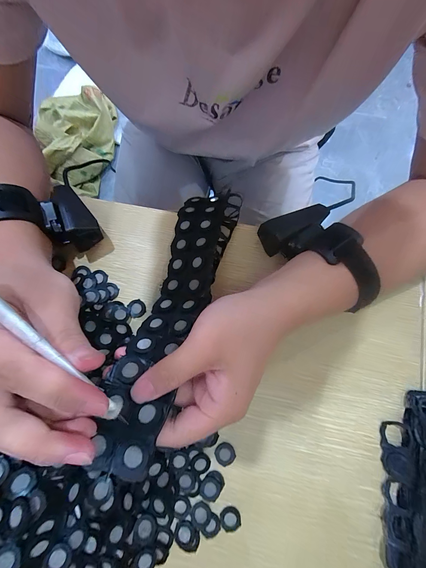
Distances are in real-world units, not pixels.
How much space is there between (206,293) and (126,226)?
129mm

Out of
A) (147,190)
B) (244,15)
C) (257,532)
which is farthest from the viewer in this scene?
(147,190)

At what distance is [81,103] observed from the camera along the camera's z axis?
42.33 inches

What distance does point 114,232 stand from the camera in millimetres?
280

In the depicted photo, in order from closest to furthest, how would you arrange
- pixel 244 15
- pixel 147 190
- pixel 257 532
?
pixel 244 15 → pixel 257 532 → pixel 147 190

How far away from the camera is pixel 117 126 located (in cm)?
108.0

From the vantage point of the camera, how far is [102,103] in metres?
1.065

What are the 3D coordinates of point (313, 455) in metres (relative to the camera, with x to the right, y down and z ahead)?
(0.095, 0.161, 0.234)

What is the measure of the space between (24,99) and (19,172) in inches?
3.15

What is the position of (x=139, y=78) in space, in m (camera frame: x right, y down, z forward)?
(-0.072, -0.201, 0.243)

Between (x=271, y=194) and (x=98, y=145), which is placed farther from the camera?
(x=98, y=145)

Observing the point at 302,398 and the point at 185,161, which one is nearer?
the point at 302,398

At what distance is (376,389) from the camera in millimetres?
247

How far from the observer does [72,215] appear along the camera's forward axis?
0.239 meters

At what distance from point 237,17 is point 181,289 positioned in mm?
221

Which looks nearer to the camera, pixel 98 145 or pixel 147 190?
pixel 147 190

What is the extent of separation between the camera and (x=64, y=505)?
191 millimetres

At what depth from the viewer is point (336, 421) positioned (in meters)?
0.238

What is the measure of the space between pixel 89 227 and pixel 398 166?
1.404 metres

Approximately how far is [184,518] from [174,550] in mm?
26

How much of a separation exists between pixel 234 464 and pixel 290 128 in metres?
0.368

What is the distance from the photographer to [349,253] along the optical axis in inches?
7.89

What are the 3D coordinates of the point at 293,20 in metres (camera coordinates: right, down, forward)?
(0.060, -0.195, 0.183)
